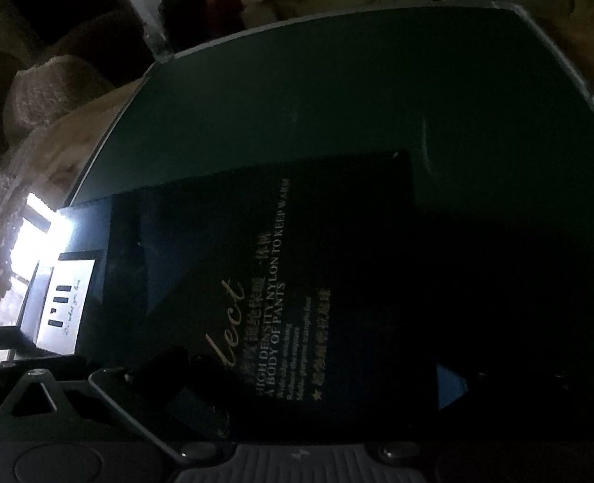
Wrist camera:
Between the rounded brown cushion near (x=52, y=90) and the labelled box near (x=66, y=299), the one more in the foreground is the labelled box.
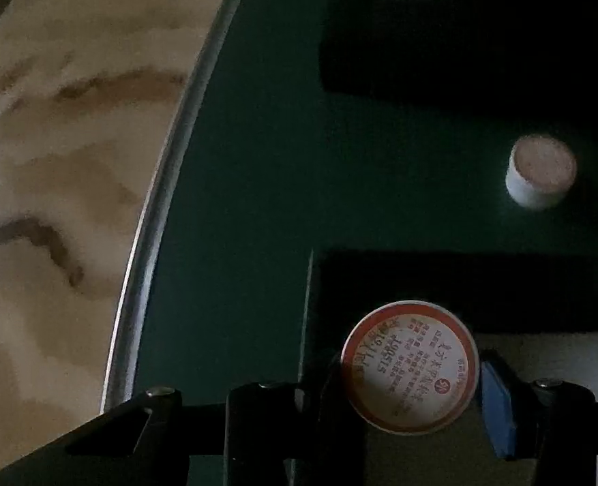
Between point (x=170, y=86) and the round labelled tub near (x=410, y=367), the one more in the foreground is the round labelled tub near (x=410, y=367).
